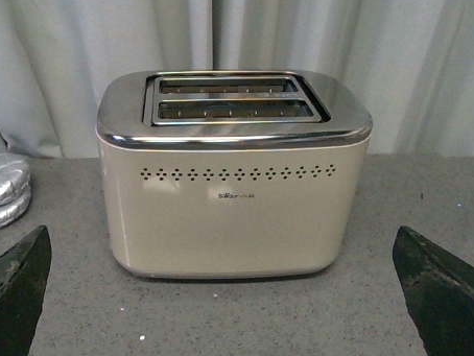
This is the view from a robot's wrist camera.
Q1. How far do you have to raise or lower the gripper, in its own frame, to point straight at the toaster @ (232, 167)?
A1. down 12.3 centimeters

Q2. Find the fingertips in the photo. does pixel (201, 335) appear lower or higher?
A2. lower

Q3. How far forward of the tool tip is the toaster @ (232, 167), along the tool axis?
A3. around 21.7 centimeters

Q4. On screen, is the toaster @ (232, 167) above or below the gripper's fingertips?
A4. above

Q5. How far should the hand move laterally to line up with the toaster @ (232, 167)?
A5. right 3.5 centimeters

